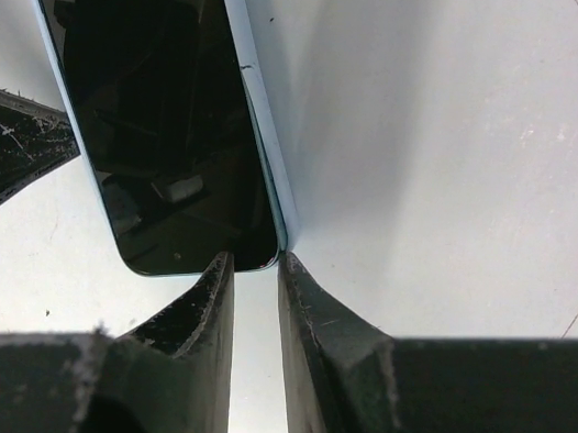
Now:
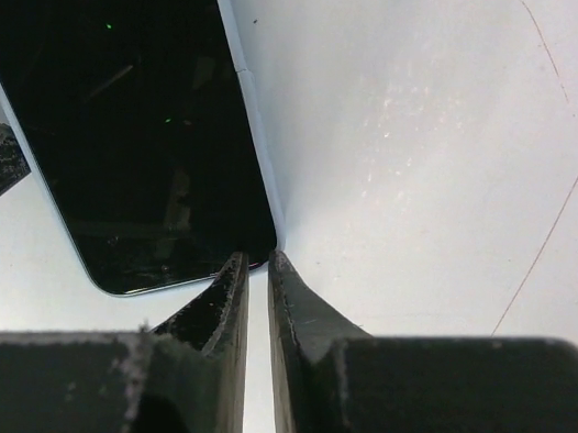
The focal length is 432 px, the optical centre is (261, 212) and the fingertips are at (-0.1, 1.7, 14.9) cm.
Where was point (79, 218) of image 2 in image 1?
[117, 199]
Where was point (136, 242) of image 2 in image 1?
[164, 226]
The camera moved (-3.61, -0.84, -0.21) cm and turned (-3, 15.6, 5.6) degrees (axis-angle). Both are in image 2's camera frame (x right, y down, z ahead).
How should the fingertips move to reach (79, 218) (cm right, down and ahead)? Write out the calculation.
In image 1: (117, 199)
Lens distortion: small
Without the rotation = (117, 199) rotated by (3, -15.6, -5.6) degrees = (-33, 195)
Disparity in x = -33 - 79 = -112 px
Pixels from centre = -33 - 261 = -294 px
Depth = (focal length * move right - pixels from centre * move ahead) / disparity = (432 * (-3.61) - (-294) * (-0.21)) / (-112) = (-1559.52 - 61.74) / (-112) = -1621.26 / (-112) = 14.5 cm
Right of the camera = (x - centre x) * depth / focal length = (79 - 261) * 14.5 / 432 = -6.1 cm
Down from the camera = (y - centre y) * depth / focal length = (218 - 212) * 14.5 / 432 = 0.2 cm
From the fingertips = (right, down, depth) - fingertips = (-6.1, 0.2, 14.5) - (-0.1, 1.7, 14.9) = (-6.0, -1.5, -0.4) cm
Would the fingertips close on that exact spot? no
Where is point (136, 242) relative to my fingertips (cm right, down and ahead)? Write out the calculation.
In image 1: (164, 226)
Lens distortion: small
Without the rotation = (164, 226) rotated by (3, -15.6, -5.6) degrees = (30, 220)
Disparity in x = 30 - 136 = -106 px
Pixels from centre = 30 - 261 = -231 px
Depth = (focal length * move right - pixels from centre * move ahead) / disparity = (432 * (-3.61) - (-231) * (-0.21)) / (-106) = (-1559.52 - 48.51) / (-106) = -1608.03 / (-106) = 15.2 cm
Right of the camera = (x - centre x) * depth / focal length = (136 - 261) * 15.2 / 432 = -4.4 cm
Down from the camera = (y - centre y) * depth / focal length = (242 - 212) * 15.2 / 432 = 1.1 cm
From the fingertips = (right, down, depth) - fingertips = (-4.4, 1.1, 15.2) - (-0.1, 1.7, 14.9) = (-4.3, -0.6, 0.3) cm
Would the fingertips close on that exact spot? maybe
